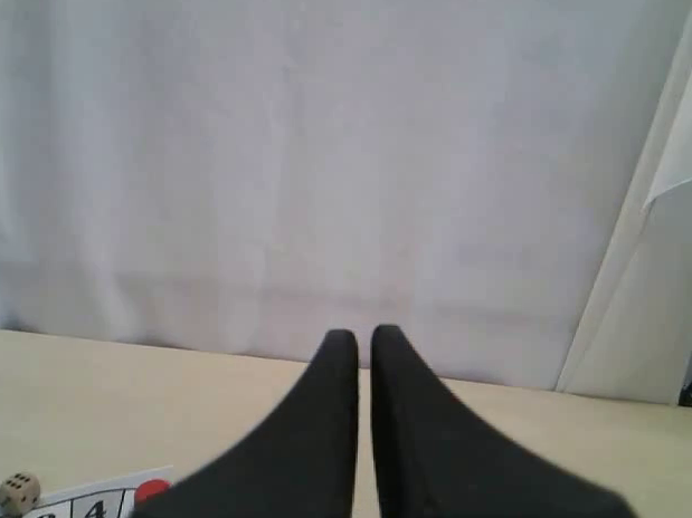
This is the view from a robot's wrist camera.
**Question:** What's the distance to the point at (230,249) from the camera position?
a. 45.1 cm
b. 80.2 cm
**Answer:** b. 80.2 cm

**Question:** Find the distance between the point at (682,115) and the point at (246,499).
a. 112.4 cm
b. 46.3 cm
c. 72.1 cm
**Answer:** c. 72.1 cm

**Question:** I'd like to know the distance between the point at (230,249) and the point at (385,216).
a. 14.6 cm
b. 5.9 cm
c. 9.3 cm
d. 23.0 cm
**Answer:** d. 23.0 cm

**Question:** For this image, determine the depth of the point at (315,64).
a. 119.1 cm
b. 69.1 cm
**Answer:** b. 69.1 cm

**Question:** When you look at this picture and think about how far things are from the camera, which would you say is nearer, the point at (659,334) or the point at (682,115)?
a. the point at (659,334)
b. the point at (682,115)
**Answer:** b. the point at (682,115)

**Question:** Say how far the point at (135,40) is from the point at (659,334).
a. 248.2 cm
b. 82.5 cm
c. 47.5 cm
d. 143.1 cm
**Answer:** b. 82.5 cm

